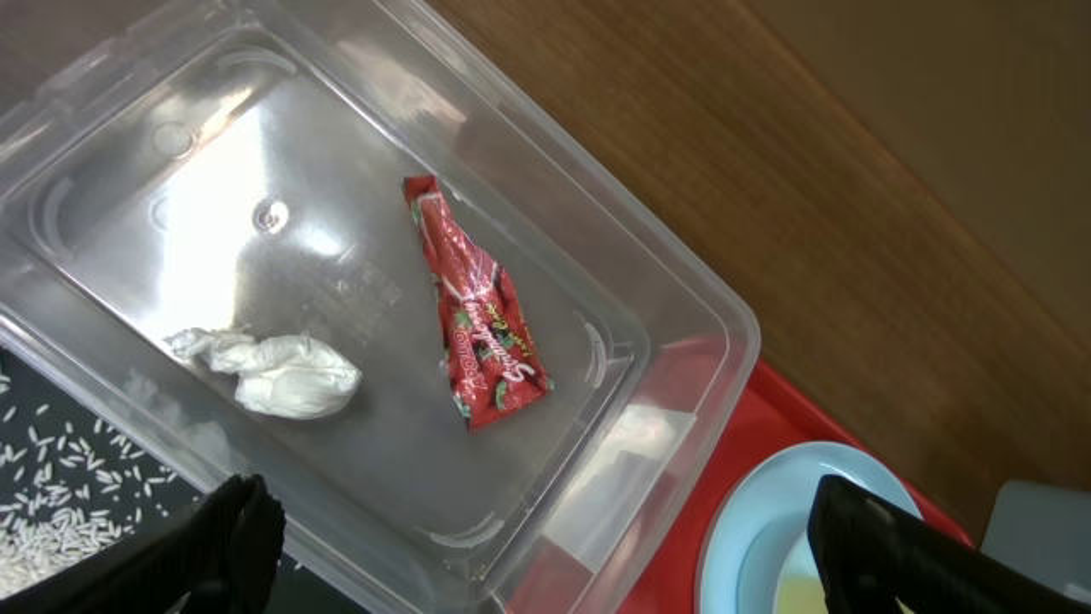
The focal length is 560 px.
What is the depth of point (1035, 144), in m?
0.512
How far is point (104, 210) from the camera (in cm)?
26.3
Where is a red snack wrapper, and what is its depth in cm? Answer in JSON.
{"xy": [498, 376], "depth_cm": 29.6}
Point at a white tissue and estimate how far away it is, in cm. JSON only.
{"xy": [297, 377], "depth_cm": 24.6}
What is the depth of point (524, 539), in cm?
29.4
